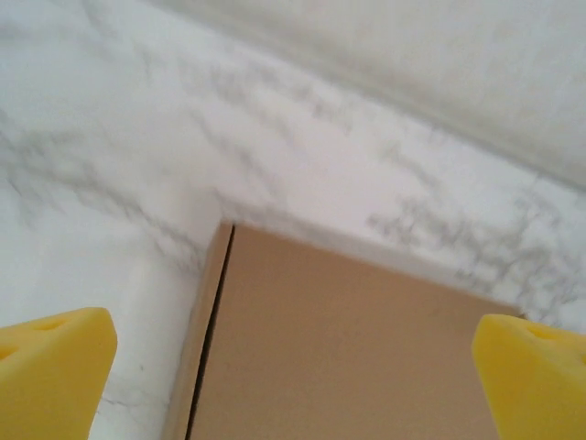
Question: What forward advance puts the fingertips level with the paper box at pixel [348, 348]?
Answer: 9.7 centimetres.

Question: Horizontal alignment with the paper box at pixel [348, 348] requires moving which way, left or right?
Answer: Right.

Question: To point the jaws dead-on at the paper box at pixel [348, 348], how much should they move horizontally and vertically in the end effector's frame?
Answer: Right 3.5 centimetres and down 12.0 centimetres.

